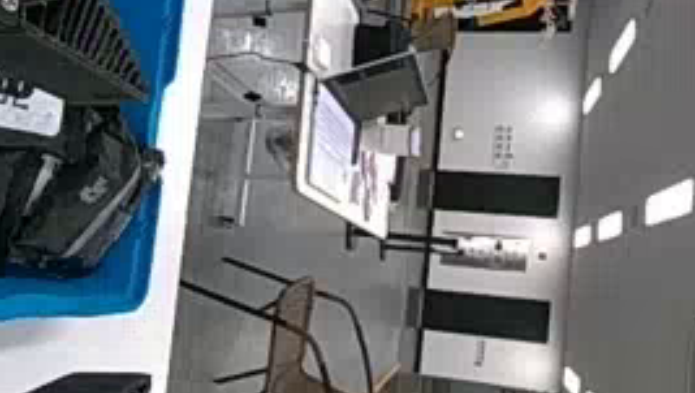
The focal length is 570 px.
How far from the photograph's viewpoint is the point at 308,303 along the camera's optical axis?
2247 millimetres

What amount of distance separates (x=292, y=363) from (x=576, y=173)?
7633mm

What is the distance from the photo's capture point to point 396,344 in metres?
8.123

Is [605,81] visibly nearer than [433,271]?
Yes

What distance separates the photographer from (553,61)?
8758mm

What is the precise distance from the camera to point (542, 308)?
9.037 m

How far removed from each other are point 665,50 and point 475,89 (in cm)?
356.0

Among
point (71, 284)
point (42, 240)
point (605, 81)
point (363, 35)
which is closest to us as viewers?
point (42, 240)

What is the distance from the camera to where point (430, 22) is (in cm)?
480.2

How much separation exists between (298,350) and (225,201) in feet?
2.510

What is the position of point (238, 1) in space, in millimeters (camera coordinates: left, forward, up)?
(482, 2545, 856)

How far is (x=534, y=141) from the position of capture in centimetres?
883.4

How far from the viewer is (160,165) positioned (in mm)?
475

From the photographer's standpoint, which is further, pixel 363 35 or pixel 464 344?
pixel 464 344

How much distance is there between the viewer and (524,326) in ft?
29.956

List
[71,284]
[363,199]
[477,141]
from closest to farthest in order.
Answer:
[71,284] → [363,199] → [477,141]

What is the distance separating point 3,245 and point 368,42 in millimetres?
1395

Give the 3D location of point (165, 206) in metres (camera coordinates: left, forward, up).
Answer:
(0.206, 0.639, -0.012)

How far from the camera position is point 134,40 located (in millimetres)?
499

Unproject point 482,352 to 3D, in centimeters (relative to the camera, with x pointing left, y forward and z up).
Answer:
(-227.1, 934.1, -263.2)

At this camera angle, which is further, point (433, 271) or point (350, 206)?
point (433, 271)

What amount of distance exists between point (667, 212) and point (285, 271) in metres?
3.682

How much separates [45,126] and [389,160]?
1862mm
